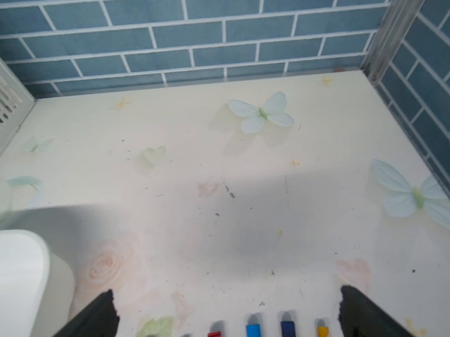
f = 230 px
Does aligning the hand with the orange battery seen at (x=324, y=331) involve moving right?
yes

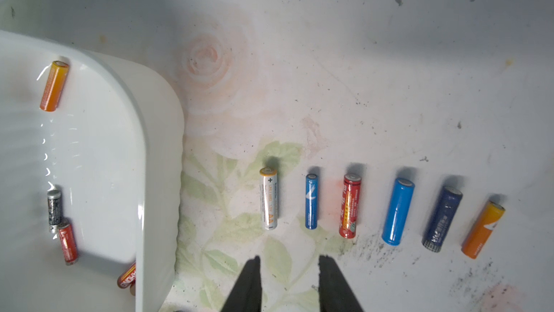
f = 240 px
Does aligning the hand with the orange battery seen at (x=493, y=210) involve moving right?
yes

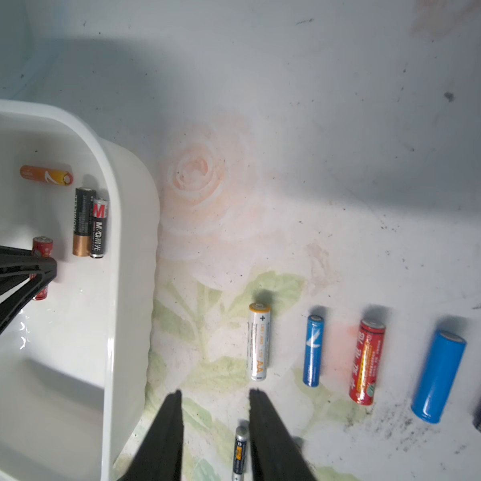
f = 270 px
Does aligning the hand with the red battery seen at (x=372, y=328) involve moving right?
yes

